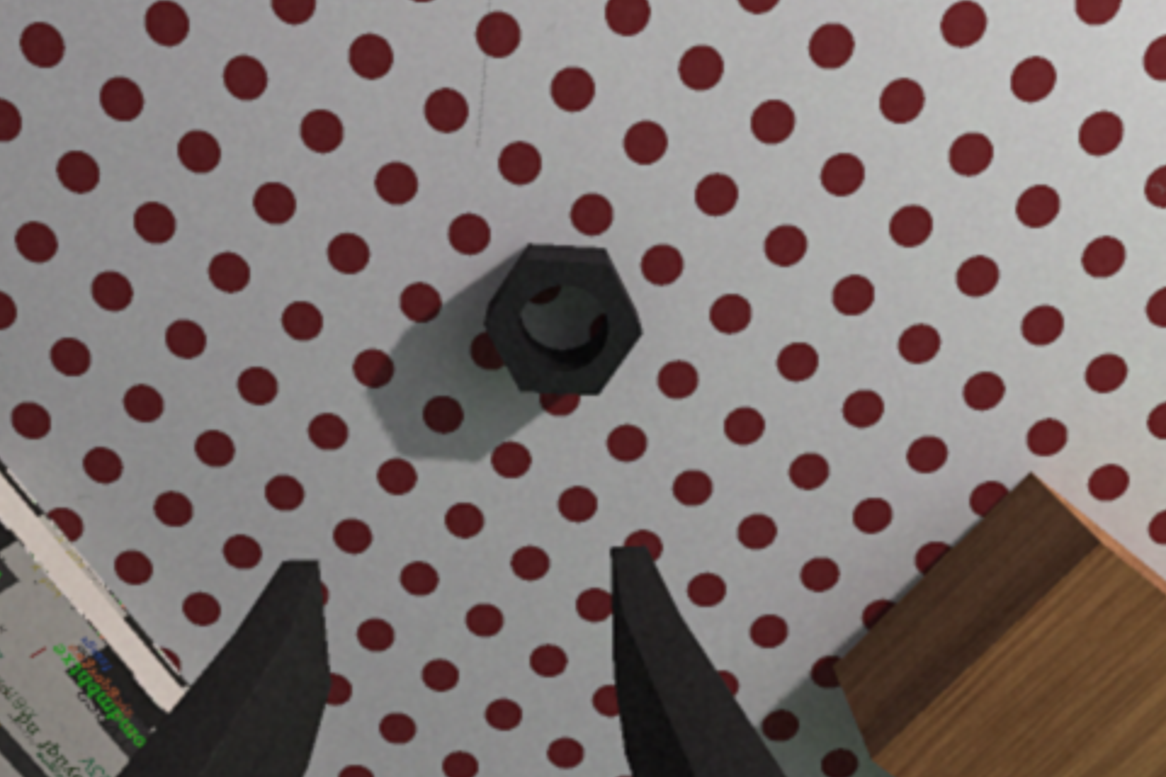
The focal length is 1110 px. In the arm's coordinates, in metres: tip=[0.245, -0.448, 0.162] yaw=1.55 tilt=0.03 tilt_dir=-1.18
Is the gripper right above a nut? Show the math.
Nut: at (584, 358)
Where the gripper would land: (506, 343)
Offset right in the picture ≈ 0.018 m
Offset up in the picture ≈ -0.007 m
Picture right, in the arm's axes = (cos(yaw), sin(yaw)) = (cos(1.55), sin(1.55)) = (0.021, 1.000)
Picture up, in the arm's axes = (-sin(yaw), cos(yaw)) = (-1.000, 0.021)
Move = offset right × picture right + offset up × picture up = 0.018 × (0.021, 1.000) + (-0.007) × (-1.000, 0.021) = (0.007, 0.018) m
New position = tip + move = (0.245, -0.448) + (0.007, 0.018) = (0.252, -0.430) m
Distance to move = √(0.007² + 0.018²) = 0.019 m
Lined up (within 0.02 m)? 0.019 < 0.02, so yes
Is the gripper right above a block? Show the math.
Block: at (1050, 688)
Where the gripper would land: (506, 343)
Offset right in the picture ≈ 0.123 m
Offset up in the picture ≈ -0.081 m
Picture right, in the arm's axes = (cos(yaw), sin(yaw)) = (cos(1.55), sin(1.55)) = (0.021, 1.000)
Picture up, in the arm's axes = (-sin(yaw), cos(yaw)) = (-1.000, 0.021)
Move = offset right × picture right + offset up × picture up = 0.123 × (0.021, 1.000) + (-0.081) × (-1.000, 0.021) = (0.084, 0.121) m
New position = tip + move = (0.245, -0.448) + (0.084, 0.121) = (0.329, -0.327) m
Distance to move = √(0.084² + 0.121²) = 0.147 m
Lined up (within 0.02 m)? 0.147 ≥ 0.02, so no
